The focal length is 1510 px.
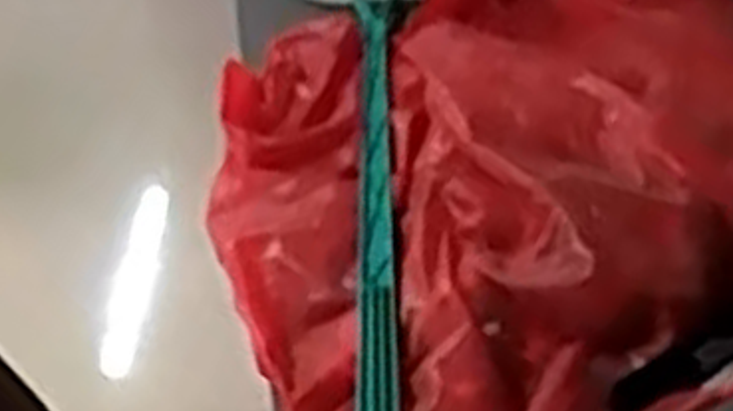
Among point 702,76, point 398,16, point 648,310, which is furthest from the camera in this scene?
point 398,16

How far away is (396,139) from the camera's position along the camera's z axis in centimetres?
88.0

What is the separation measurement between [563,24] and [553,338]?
0.331m

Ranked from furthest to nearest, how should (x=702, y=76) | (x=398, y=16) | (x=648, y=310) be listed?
1. (x=398, y=16)
2. (x=702, y=76)
3. (x=648, y=310)

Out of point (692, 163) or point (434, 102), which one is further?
point (434, 102)

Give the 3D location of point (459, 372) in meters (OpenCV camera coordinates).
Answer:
(0.044, 0.079, 0.715)

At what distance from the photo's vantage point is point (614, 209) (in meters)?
0.733

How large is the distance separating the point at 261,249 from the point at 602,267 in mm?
184

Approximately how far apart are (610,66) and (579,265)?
248 mm

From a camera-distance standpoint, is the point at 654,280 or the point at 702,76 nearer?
the point at 654,280

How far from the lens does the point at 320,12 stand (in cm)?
102.7

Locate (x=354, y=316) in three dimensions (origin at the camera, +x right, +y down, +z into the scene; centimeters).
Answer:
(-0.6, 5.5, 74.8)

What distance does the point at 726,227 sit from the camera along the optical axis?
28.12 inches

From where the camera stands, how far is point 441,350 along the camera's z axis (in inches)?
28.54

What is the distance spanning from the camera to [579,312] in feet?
2.377

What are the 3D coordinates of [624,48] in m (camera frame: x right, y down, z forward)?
(0.157, -0.095, 0.919)

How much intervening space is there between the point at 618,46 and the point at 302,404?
1.048 feet

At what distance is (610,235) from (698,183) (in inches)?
2.17

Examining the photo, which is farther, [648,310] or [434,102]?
[434,102]

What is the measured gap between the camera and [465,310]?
28.57 inches

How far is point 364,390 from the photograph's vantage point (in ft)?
2.333

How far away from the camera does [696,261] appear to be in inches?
27.94

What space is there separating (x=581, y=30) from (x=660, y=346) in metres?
0.335
